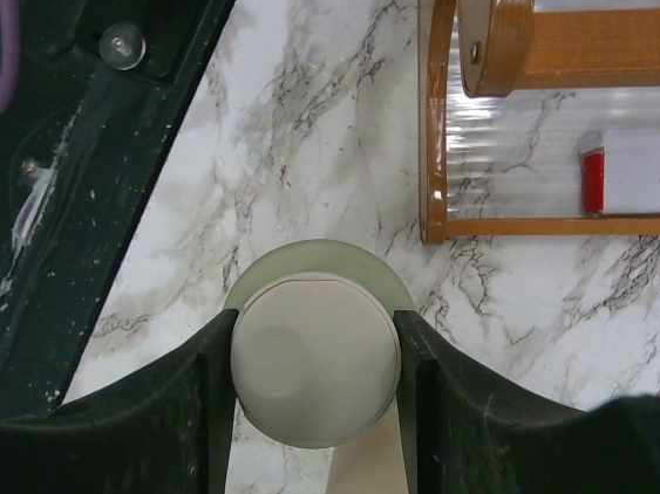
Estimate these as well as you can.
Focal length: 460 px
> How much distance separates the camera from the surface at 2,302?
311mm
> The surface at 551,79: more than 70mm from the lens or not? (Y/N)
Y
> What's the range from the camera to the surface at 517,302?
283mm
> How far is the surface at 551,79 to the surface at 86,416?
138mm
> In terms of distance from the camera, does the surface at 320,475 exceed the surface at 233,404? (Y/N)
Y
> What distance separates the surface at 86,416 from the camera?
68mm
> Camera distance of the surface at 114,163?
307mm
